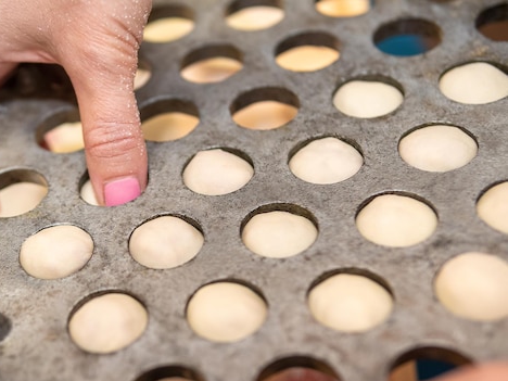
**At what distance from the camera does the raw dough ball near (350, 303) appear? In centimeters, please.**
About 30.8 cm from the camera.

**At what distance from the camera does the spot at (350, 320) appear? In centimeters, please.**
About 30.7 cm from the camera.

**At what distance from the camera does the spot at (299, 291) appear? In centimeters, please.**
About 31.2 cm from the camera.

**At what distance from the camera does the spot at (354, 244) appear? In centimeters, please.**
About 32.1 cm from the camera.

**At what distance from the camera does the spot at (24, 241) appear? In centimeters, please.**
About 34.5 cm from the camera.

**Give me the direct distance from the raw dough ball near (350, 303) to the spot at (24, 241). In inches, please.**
About 4.1 in.

